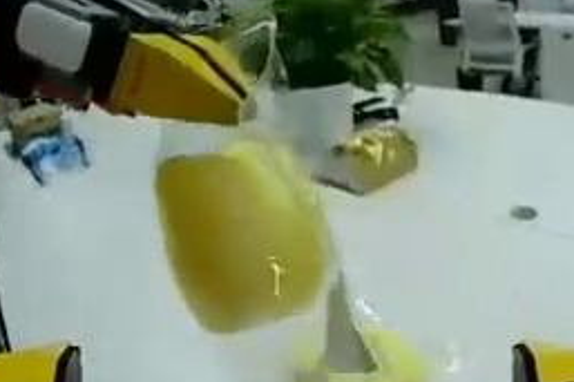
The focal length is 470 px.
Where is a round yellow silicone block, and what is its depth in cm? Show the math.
Location: (240, 208)
Edge pixels: (224, 150), (266, 323)
Apparent span = sqrt((266 - 224)^2 + (323 - 150)^2) = 178 px
True span ≈ 6.8 cm
Depth = focal length * true span / apparent span = 470 * 6.8 / 178 = 18.0 cm
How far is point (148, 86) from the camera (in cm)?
16.3
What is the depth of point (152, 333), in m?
0.44
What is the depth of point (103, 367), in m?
0.40
